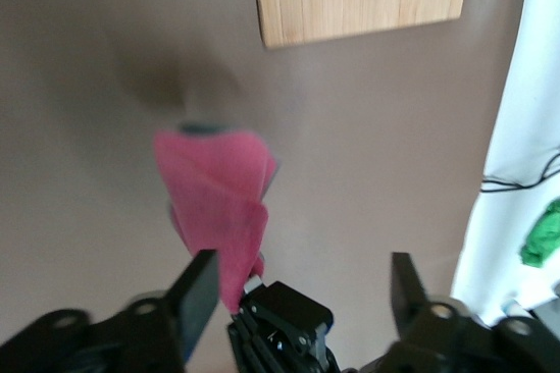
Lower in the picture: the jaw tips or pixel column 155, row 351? pixel column 155, row 351
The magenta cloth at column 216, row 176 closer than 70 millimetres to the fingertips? no
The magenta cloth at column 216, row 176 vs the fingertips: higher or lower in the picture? higher
